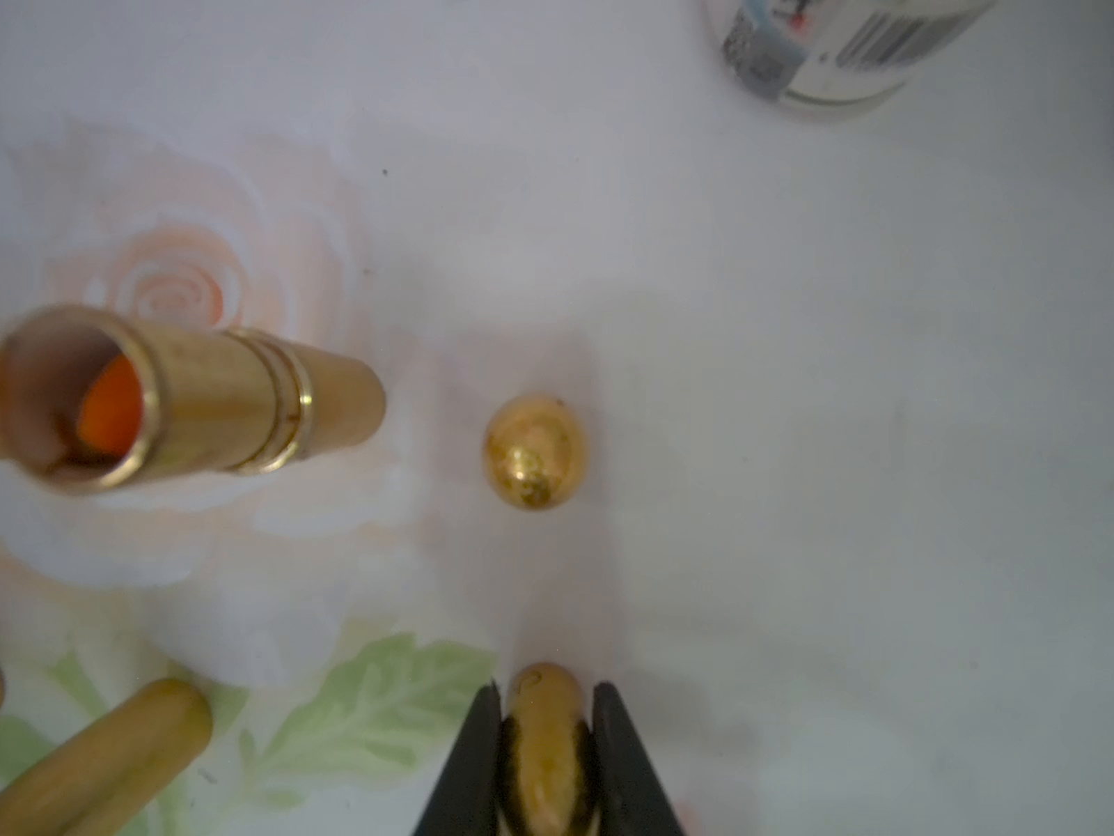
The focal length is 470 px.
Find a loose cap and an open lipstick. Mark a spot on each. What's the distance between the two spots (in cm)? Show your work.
Loose cap: pixel (535, 451), depth ≈ 6.5 cm
Open lipstick: pixel (193, 398), depth ≈ 4.8 cm
Offset in the image plane ≈ 3.5 cm
Depth offset = 6.5 - 4.8 = 1.7 cm
Distance = √(offset in the image plane² + depth offset²) = √(3.5² + 1.7²) = 3.9 cm
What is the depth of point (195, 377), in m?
0.049
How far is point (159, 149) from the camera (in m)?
0.099
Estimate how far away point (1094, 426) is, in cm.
10.1
